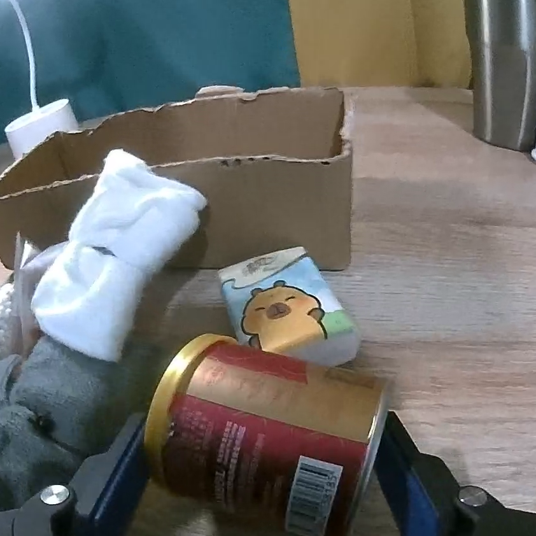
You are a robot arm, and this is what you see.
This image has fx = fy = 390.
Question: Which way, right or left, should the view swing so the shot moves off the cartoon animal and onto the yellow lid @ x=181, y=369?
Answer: Left

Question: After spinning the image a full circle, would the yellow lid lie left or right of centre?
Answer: Left

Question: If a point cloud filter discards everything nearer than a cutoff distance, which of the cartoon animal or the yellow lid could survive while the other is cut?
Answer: The cartoon animal

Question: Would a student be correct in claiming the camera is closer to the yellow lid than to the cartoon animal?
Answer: Yes

